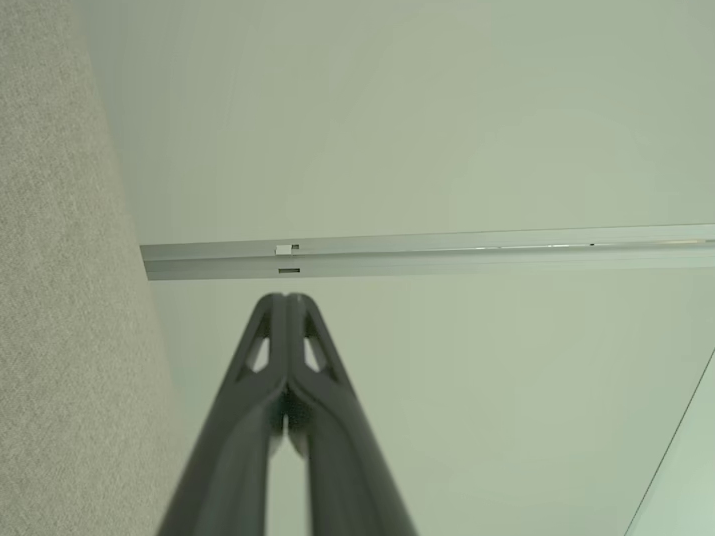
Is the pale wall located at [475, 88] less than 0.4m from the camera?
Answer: nope
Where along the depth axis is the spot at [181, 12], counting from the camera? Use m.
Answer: about 0.580m
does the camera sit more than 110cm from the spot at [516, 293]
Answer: nope
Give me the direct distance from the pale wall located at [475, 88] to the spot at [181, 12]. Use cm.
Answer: about 38.7cm
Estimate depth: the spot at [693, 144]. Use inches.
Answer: about 29.4in
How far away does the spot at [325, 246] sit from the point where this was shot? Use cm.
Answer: about 77.2cm
